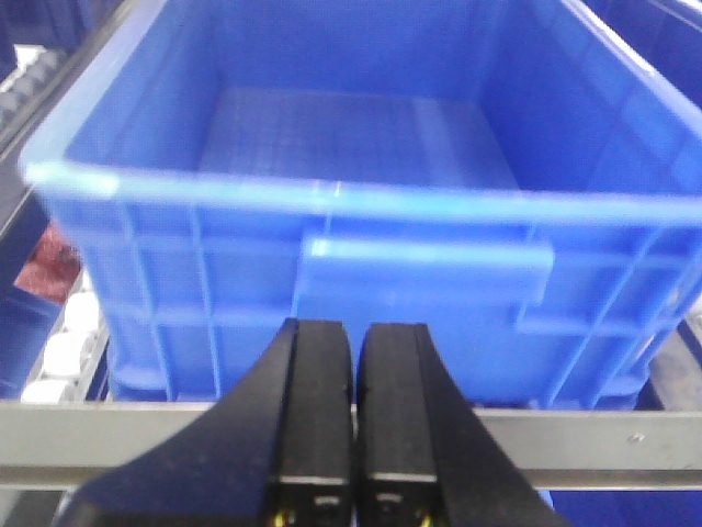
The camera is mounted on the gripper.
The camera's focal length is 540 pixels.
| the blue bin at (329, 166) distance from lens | 51.3 cm |
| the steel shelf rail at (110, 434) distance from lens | 30.9 cm |
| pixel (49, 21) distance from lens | 69.9 cm |
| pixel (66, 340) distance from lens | 36.7 cm |
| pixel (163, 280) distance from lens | 25.1 cm |
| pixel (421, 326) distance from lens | 11.8 cm |
